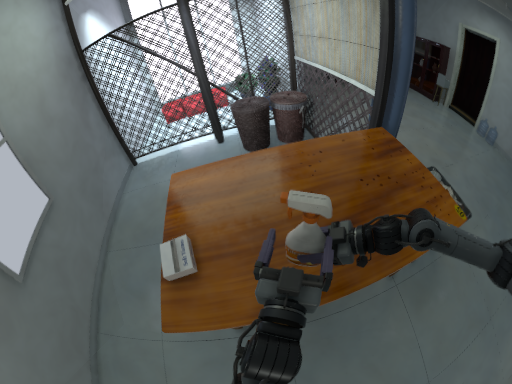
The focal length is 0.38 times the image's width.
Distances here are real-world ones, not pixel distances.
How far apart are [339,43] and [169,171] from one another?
2.308 meters

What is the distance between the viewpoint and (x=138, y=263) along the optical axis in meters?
1.470

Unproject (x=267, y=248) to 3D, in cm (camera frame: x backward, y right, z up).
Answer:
(-32.2, 2.0, -9.6)

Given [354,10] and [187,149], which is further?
[187,149]

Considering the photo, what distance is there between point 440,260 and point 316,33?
7.544 ft

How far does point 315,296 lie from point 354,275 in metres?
0.391

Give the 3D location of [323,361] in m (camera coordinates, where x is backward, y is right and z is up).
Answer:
(-0.825, 0.415, -1.043)

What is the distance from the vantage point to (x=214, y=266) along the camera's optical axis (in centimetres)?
62.5

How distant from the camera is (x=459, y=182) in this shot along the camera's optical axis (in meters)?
1.466

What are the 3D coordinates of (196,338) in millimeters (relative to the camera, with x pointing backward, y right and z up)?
(-1024, -406, -1001)

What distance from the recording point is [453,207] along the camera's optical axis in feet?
1.903

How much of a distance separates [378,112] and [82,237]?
2.630m

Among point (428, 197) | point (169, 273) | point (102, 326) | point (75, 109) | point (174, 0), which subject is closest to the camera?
point (169, 273)

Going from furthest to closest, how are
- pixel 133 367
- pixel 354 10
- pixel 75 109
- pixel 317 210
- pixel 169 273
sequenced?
pixel 75 109, pixel 133 367, pixel 354 10, pixel 169 273, pixel 317 210

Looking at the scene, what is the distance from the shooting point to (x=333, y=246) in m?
0.397

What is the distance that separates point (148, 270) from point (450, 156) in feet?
12.930

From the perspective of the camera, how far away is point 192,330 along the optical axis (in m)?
0.477

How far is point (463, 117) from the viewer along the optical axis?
2.463 meters

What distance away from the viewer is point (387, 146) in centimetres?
91.9

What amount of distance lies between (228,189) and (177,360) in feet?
4.080

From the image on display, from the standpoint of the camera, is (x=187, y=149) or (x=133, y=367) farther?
(x=187, y=149)

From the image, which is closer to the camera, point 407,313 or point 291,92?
point 407,313

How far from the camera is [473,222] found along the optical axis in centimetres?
110.7
